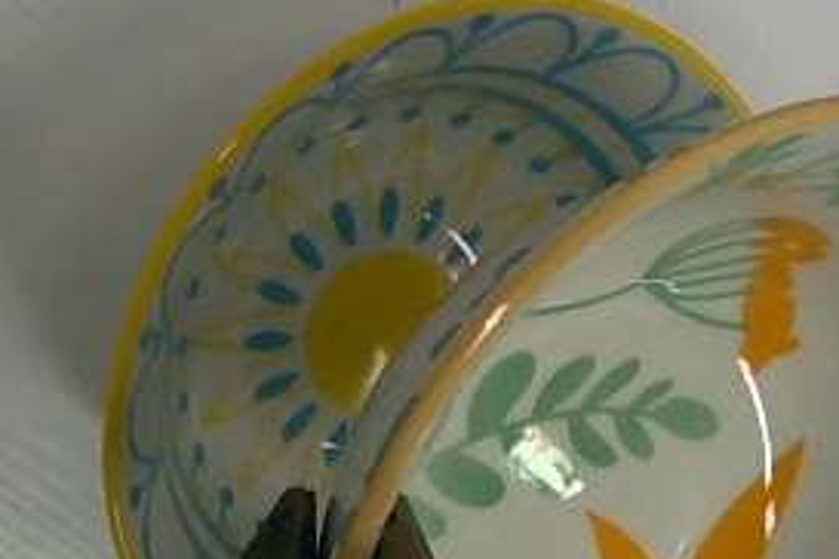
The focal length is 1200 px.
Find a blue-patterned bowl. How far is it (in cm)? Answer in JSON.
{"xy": [477, 115], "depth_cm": 20.3}
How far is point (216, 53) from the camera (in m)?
0.20
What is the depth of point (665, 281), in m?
0.16
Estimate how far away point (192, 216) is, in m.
0.15
